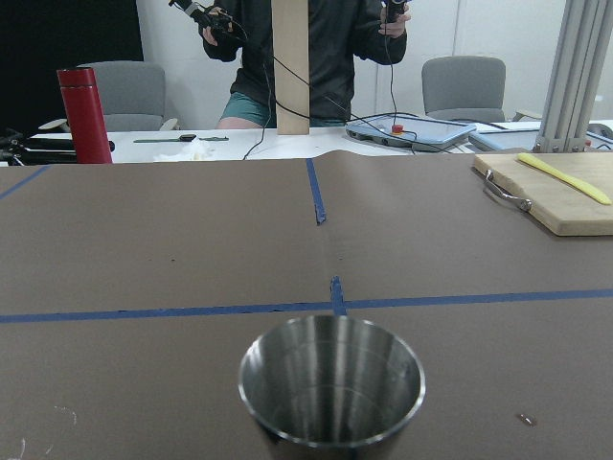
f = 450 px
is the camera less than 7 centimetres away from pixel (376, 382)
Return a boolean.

False

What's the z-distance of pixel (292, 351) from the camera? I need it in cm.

13.4 centimetres

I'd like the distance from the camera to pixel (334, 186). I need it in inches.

23.3 inches

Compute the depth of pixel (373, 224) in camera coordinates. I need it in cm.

48.0 centimetres

